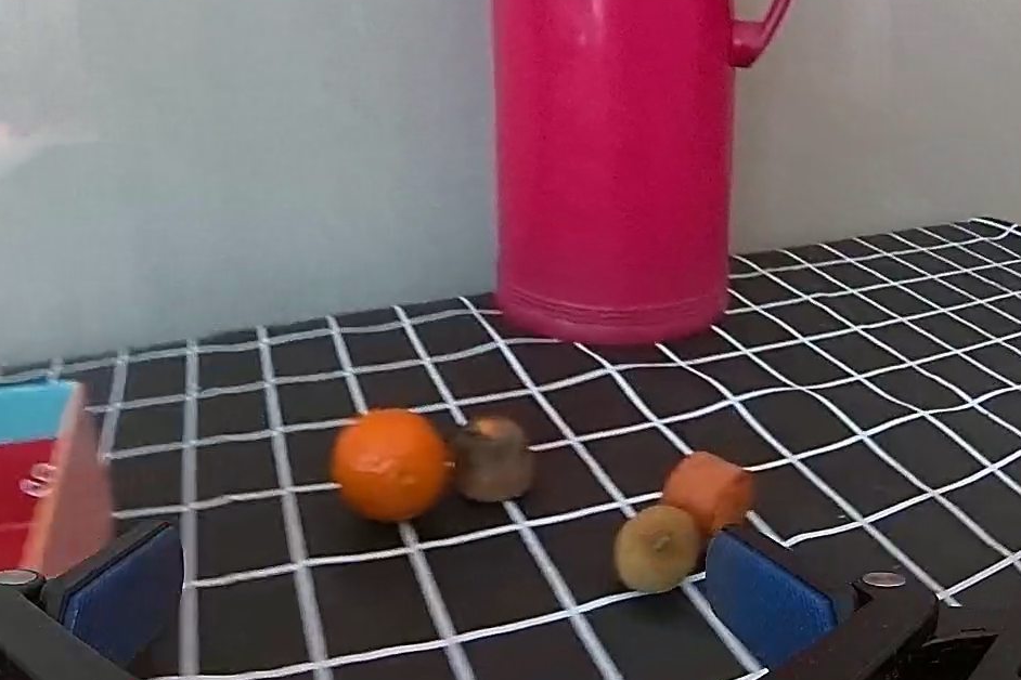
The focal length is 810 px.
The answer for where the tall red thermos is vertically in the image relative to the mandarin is up.
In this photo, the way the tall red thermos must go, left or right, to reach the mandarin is left.
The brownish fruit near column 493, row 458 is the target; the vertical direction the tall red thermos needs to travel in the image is down.
